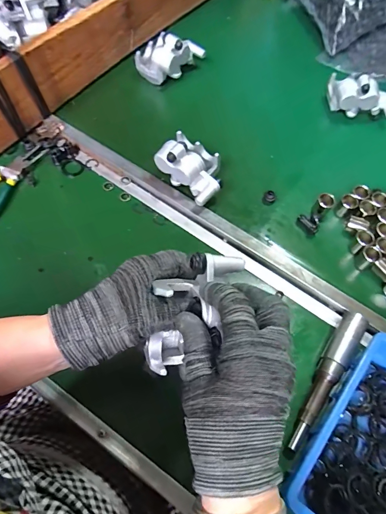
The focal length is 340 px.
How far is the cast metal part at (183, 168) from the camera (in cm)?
46.6
